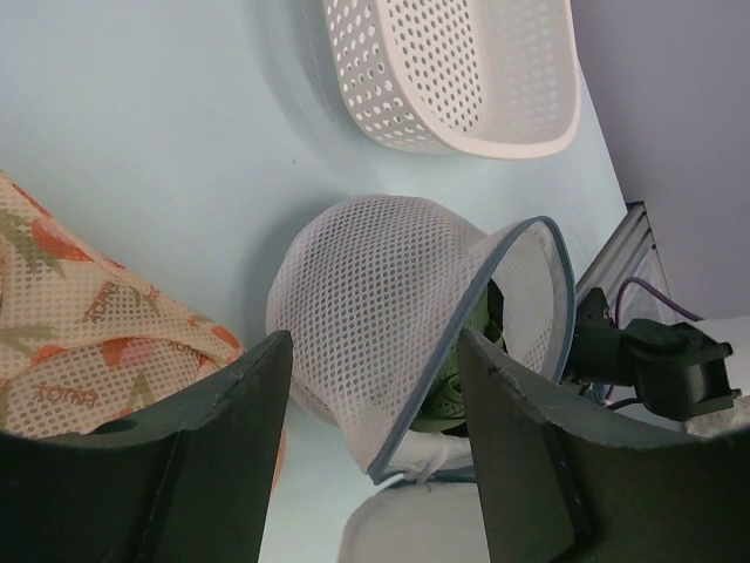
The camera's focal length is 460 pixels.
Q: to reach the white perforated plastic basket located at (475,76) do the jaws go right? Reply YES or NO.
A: YES.
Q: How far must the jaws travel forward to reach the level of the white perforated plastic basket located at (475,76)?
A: 36.9 centimeters.
